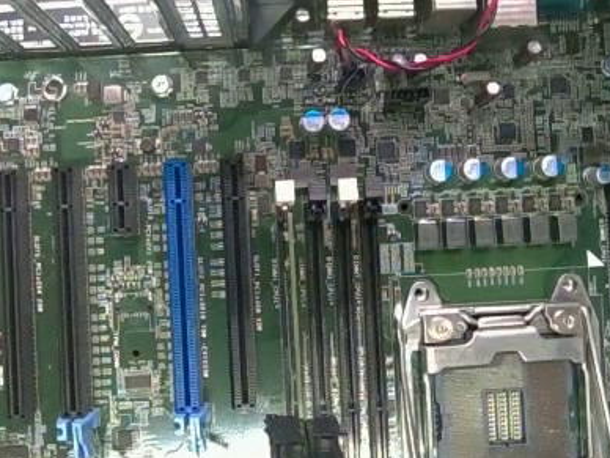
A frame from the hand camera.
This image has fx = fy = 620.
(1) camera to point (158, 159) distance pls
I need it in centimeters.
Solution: 22.8 centimeters
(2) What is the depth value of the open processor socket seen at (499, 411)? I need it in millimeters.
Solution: 233 millimeters
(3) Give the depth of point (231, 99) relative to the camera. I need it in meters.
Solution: 0.230 meters
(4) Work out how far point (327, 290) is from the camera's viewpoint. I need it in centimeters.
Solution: 23.0 centimeters
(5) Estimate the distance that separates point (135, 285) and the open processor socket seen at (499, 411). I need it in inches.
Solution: 5.6 inches
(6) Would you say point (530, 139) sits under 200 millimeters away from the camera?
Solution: no
